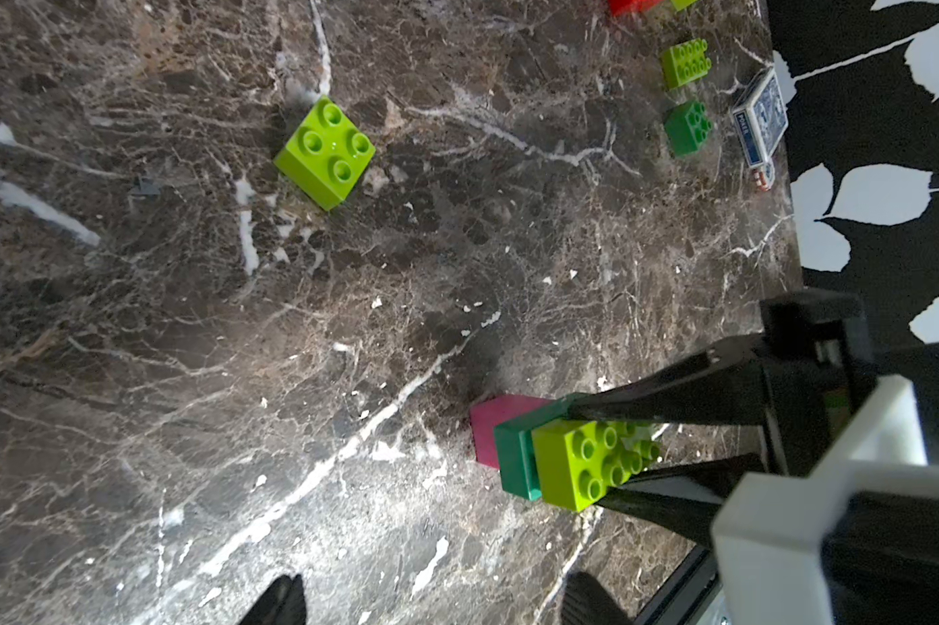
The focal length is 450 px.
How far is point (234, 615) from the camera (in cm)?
18.8
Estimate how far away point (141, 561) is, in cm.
17.0
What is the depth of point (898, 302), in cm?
59.4
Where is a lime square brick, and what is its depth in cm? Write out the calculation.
Position in the image: (327, 153)
Endpoints: (298, 185), (354, 125)
Span in pixels = sqrt((354 - 298)^2 + (185 - 125)^2) = 82 px
Real span: about 3.6 cm
Distance = focal length * real span / span in pixels = 450 * 3.6 / 82 = 19.8 cm
